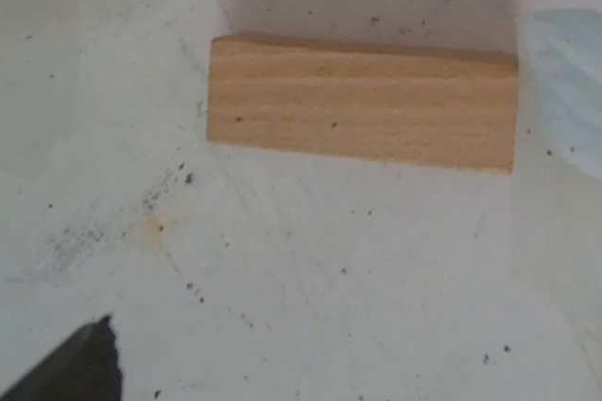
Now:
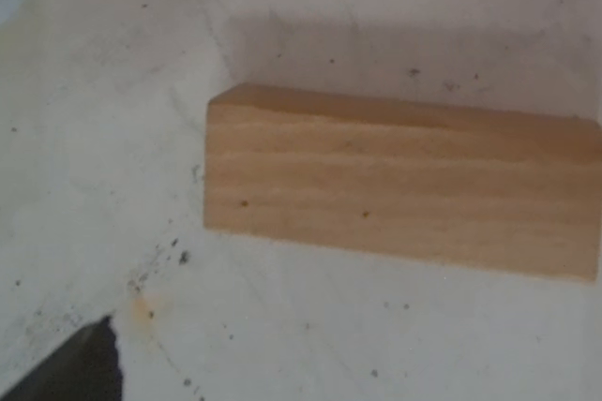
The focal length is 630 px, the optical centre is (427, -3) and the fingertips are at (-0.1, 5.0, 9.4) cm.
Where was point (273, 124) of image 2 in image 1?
[262, 55]
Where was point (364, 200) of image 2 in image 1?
[333, 112]
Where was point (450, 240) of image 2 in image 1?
[399, 143]
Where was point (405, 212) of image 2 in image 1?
[365, 122]
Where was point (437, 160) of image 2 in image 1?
[389, 79]
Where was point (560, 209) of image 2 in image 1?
[484, 115]
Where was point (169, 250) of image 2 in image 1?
[177, 173]
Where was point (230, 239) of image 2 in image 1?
[227, 155]
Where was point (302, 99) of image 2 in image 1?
[285, 40]
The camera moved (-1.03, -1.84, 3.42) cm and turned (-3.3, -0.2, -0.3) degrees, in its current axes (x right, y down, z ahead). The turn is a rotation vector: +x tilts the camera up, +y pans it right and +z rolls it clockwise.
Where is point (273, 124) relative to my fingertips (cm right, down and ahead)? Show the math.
Same point in image 1: (262, 55)
Lens distortion: small
Corrected for the turn = (262, 55) rotated by (3.3, 0.2, 0.3) degrees = (265, 18)
Shift in y = 18 - 124 = -106 px
Pixels from centre = 18 - (-3) = 21 px
Depth = (focal length * move down - pixels from centre * move ahead) / shift = (630 * (-1.84) - 21 * 3.42) / (-106) = (-1159.2 - 71.82) / (-106) = -1231.02 / (-106) = 11.6 cm
Right of the camera = (x - centre x) * depth / focal length = (273 - 427) * 11.6 / 630 = -2.8 cm
Down from the camera = (y - centre y) * depth / focal length = (124 - (-3)) * 11.6 / 630 = 2.3 cm
From the fingertips = (right, down, depth) - fingertips = (-2.8, 2.3, 11.6) - (-0.1, 5.0, 9.4) = (-2.7, -2.7, 2.2) cm
Would the fingertips close on that exact spot? no
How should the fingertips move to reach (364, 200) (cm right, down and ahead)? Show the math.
Same point in image 1: (333, 112)
Lens distortion: small
Corrected for the turn = (333, 112) rotated by (3.3, 0.2, 0.3) degrees = (336, 74)
Shift in y = 74 - 200 = -126 px
Pixels from centre = 74 - (-3) = 77 px
Depth = (focal length * move down - pixels from centre * move ahead) / shift = (630 * (-1.84) - 77 * 3.42) / (-126) = (-1159.2 - 263.34) / (-126) = -1422.54 / (-126) = 11.3 cm
Right of the camera ≈ -1.1 cm
Down from the camera ≈ 3.4 cm
From the fingertips = (right, down, depth) - fingertips = (-1.1, 3.4, 11.3) - (-0.1, 5.0, 9.4) = (-1.0, -1.6, 1.9) cm
Would the fingertips close on that exact spot? no
